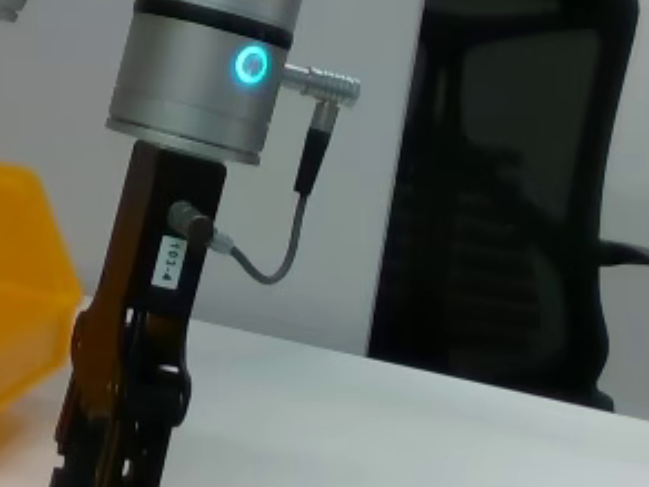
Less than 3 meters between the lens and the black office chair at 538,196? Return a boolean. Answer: True
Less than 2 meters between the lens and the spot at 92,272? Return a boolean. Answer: True
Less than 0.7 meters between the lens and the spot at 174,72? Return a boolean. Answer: True
